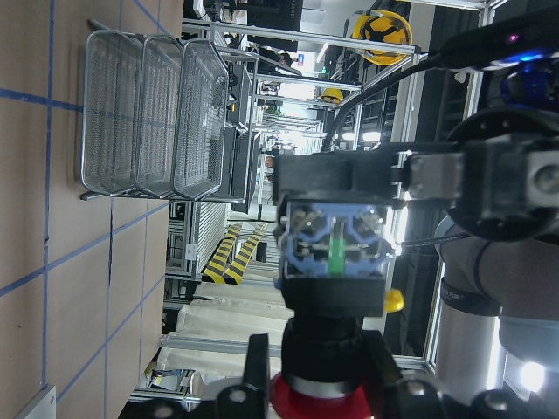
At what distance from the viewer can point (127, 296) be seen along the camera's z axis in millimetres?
980

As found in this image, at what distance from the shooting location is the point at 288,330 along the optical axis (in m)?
0.137

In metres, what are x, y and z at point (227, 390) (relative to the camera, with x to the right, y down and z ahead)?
(-0.015, 0.050, 0.112)

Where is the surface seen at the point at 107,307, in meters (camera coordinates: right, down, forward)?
(-0.370, 0.206, 0.862)

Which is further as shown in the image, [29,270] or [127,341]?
[127,341]

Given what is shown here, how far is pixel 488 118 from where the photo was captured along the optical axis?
206mm

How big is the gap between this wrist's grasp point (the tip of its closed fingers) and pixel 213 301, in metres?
1.771

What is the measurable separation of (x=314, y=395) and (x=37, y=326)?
598 millimetres

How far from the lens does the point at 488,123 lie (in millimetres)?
206

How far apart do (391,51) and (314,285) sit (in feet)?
5.754

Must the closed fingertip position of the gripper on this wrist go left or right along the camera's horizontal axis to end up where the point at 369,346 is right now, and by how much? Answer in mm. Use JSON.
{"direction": "right", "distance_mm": 18}

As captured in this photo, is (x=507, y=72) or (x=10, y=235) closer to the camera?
(x=507, y=72)

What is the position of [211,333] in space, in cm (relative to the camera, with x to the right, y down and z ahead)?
(-28.8, 50.6, 166.8)

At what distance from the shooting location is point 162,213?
1.234 meters

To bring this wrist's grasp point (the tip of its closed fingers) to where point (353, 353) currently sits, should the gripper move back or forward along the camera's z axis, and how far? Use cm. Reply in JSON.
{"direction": "back", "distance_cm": 2.9}

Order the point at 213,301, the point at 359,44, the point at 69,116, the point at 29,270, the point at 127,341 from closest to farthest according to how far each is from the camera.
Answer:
the point at 29,270 → the point at 69,116 → the point at 127,341 → the point at 359,44 → the point at 213,301

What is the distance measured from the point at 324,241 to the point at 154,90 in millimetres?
676

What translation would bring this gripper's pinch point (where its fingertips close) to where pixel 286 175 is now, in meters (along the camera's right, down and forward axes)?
(-0.010, -0.075, 0.037)

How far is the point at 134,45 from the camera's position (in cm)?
69.5

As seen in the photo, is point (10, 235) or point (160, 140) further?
point (160, 140)

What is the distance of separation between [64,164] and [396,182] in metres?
0.577

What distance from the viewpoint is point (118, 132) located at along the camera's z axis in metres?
0.753

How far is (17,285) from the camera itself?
1.733 ft

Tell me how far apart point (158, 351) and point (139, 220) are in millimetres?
576

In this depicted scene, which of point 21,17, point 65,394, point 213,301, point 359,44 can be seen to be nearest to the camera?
point 21,17

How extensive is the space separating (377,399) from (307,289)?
42mm

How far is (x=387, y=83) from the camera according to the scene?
272 millimetres
